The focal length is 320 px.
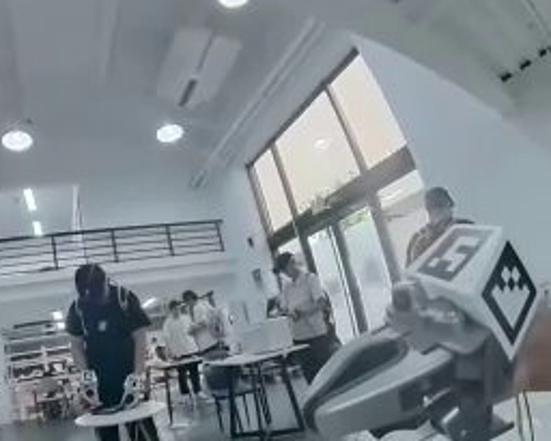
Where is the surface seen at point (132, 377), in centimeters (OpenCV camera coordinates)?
(-74.0, 84.3, 149.0)

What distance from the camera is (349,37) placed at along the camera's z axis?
4781mm

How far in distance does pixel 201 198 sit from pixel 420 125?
490.1 cm

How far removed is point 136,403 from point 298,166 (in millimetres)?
5349

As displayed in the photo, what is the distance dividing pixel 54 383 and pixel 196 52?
20.039ft

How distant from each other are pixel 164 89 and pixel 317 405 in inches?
237.63

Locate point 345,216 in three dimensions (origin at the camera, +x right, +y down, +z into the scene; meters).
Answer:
(1.104, -0.079, 5.463)

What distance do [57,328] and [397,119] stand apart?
6617 mm

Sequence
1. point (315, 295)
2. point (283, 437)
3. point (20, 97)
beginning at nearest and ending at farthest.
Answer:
1. point (283, 437)
2. point (315, 295)
3. point (20, 97)

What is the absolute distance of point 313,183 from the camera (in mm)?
6007

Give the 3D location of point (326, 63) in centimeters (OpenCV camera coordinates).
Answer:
(86.1, -242.8, 526.3)

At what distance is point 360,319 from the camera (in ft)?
16.945

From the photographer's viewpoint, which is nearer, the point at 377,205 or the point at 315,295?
the point at 315,295

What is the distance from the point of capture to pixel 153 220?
266.33 inches

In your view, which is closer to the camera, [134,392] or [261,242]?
[134,392]

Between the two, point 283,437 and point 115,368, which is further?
point 283,437

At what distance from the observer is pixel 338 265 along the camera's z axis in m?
5.475

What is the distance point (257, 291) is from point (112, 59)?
516.4cm

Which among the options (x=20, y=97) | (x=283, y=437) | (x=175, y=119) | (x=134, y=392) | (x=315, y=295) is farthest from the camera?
(x=175, y=119)

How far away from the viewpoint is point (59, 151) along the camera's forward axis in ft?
18.467

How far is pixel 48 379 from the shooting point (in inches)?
165.79

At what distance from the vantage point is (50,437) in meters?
2.743

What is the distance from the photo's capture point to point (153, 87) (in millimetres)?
5620
